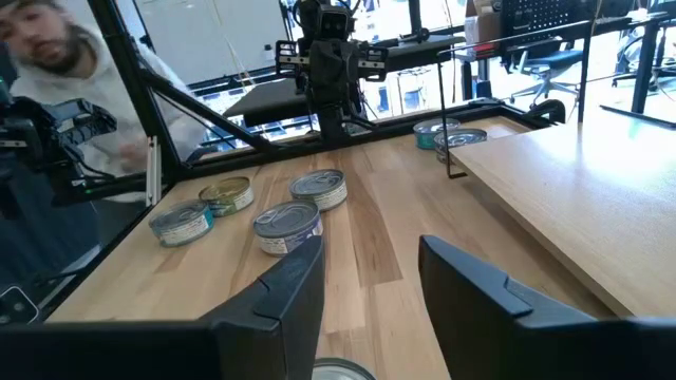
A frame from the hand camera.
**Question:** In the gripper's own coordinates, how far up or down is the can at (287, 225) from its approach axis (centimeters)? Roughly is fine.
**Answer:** Move the gripper 13 centimeters down.

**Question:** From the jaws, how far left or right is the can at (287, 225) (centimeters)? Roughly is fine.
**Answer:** 8 centimeters left, roughly.

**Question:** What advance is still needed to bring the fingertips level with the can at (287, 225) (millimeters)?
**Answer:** About 279 millimeters, forward only.

